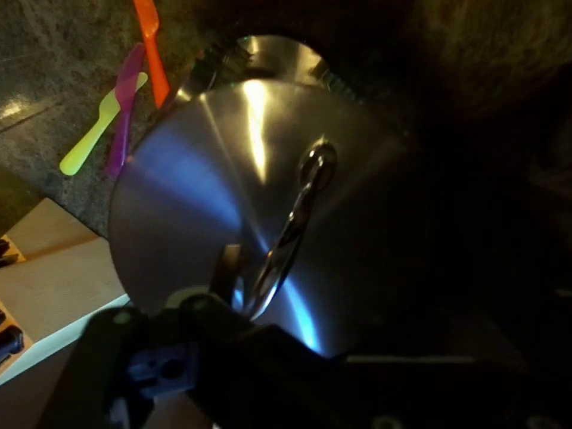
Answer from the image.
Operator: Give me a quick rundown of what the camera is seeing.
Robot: A dim overhead view of a round, shiny lid-like object with a curved handle, sitting on a dark mottled surface. Three brightly colored plastic knife-like utensils lie at the upper left, and part of a tan and white object shows at the left edge. Dark gripper parts cover the bottom of the frame.
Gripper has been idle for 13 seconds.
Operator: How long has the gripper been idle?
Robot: 13 seconds
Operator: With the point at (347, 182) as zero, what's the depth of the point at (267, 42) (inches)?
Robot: Something like 9.9 inches.
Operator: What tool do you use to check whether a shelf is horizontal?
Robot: A spirit level
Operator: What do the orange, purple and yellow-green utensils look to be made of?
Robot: They look like plastic.
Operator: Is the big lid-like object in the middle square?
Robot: No, it's round.
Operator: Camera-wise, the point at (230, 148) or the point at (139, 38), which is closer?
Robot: The point at (230, 148).
